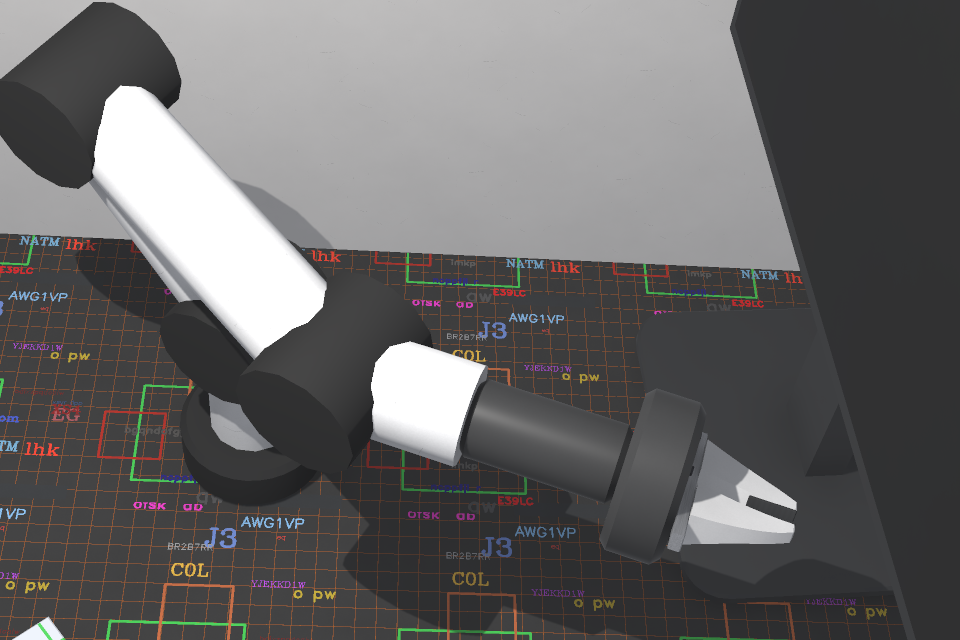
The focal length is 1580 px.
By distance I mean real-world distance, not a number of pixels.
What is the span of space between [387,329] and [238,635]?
0.257 m

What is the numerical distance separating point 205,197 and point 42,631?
266mm

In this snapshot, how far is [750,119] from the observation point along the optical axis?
3.999 feet

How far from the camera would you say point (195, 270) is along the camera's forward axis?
777mm

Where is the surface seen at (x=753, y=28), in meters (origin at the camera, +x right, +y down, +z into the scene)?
(0.183, -0.195, 1.055)

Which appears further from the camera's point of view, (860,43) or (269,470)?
(269,470)

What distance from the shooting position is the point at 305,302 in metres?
0.763

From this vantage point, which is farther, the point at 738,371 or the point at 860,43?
the point at 738,371

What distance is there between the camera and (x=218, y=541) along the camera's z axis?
95.4cm

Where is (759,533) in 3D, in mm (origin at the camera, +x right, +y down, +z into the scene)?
(129, 99, 730)

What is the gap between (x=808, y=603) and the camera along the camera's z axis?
37.89 inches

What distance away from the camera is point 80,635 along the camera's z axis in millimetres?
909

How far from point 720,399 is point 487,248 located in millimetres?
353

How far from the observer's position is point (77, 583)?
0.929 metres

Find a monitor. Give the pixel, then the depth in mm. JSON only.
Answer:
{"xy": [874, 308], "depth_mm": 856}

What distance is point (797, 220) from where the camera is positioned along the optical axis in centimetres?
97.8

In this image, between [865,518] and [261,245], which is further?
[865,518]

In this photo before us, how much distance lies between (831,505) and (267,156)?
0.525m
